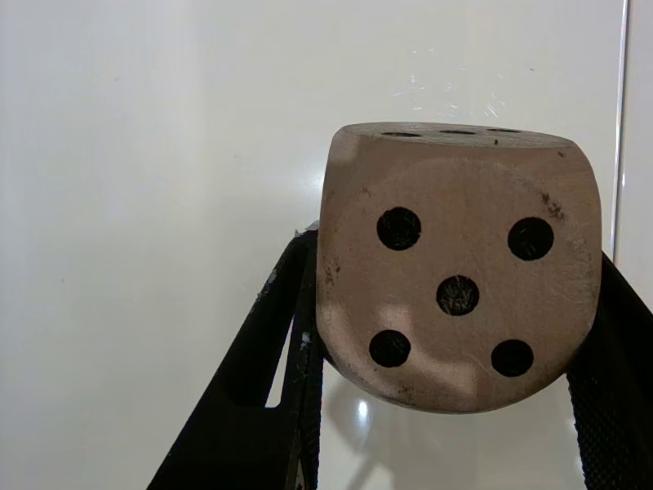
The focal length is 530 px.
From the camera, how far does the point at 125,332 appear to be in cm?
28.0

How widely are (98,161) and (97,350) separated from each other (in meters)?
0.10

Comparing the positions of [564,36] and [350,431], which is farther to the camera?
[350,431]

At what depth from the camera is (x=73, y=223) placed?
0.917 feet

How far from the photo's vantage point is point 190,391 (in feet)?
0.90

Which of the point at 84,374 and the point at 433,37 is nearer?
the point at 433,37

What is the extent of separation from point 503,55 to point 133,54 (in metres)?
0.17

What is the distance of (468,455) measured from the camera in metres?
0.24

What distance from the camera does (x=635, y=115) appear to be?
21.2 cm

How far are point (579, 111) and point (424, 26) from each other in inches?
2.94

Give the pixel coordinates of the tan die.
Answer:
(459,267)

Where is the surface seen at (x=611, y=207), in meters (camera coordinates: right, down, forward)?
(0.121, -0.016, 0.218)

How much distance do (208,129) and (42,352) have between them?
0.487ft

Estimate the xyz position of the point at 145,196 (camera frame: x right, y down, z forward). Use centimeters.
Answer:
(-8.6, -2.3, 26.8)

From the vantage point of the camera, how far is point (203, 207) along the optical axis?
26.1 cm

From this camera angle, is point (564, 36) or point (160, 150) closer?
point (564, 36)

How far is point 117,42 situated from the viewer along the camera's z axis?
10.34 inches

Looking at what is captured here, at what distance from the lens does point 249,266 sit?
10.17 inches
